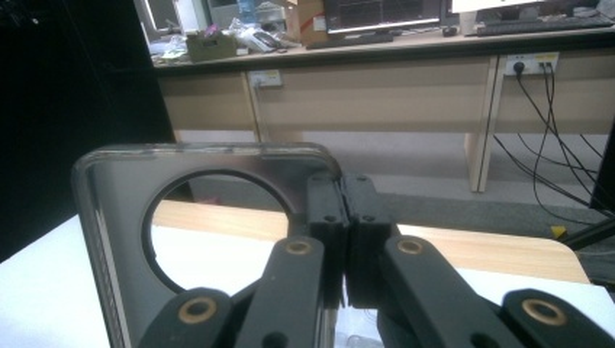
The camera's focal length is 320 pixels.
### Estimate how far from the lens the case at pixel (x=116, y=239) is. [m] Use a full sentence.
By my estimate, the case at pixel (x=116, y=239) is 0.14 meters from the camera.

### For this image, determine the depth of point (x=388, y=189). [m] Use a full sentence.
Point (x=388, y=189) appears at a camera distance of 1.77 meters.

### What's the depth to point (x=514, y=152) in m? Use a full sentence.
The estimated depth of point (x=514, y=152) from the camera is 1.88 meters.

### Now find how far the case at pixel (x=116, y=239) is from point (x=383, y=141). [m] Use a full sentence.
A string stretched from point (x=383, y=141) to the case at pixel (x=116, y=239) would measure 2.28 meters.

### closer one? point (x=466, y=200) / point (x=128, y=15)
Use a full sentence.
Looking at point (x=466, y=200) and point (x=128, y=15), the camera sits closer to point (x=128, y=15).

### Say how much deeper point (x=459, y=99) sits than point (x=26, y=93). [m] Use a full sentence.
The depth offset of point (x=459, y=99) relative to point (x=26, y=93) is 0.34 meters.

